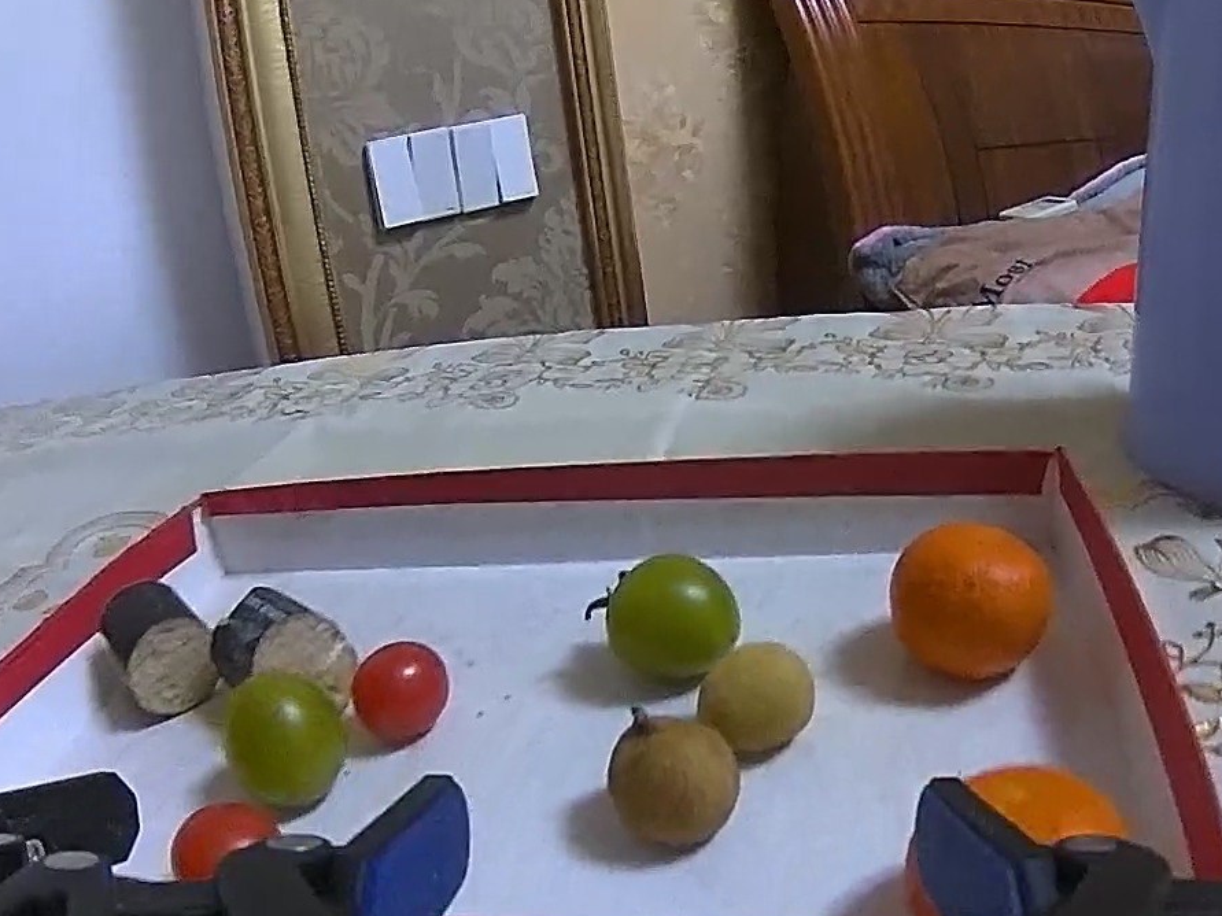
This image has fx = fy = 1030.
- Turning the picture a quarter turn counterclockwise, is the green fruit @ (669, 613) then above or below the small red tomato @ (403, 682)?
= above
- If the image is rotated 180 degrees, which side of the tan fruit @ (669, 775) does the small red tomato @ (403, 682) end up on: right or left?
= right
